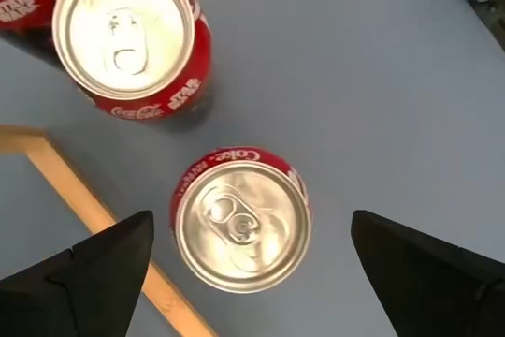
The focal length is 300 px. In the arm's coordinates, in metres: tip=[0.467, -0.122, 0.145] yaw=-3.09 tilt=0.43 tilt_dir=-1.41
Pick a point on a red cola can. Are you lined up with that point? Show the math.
Red cola can: at (15, 19)
Going straight down, the gripper lands at: (251, 220)
Gap right in the picture ≈ -0.104 m
Gap up in the picture ≈ 0.089 m
Picture right, in the arm's axes = (cos(yaw), sin(yaw)) = (cos(-3.09), sin(-3.09)) = (-0.999, -0.052)
Picture up, in the arm's axes = (-sin(yaw), cos(yaw)) = (0.052, -0.999)
Move = gap right × picture right + gap up × picture up = -0.104 × (-0.999, -0.052) + 0.089 × (0.052, -0.999) = (0.109, -0.084) m
Goal = tip + move = (0.467, -0.122) + (0.109, -0.084) = (0.576, -0.206) m
Distance to move = √(0.109² + (-0.084)²) = 0.138 m
Lined up (within 0.02 m)? 0.138 ≥ 0.02, so no
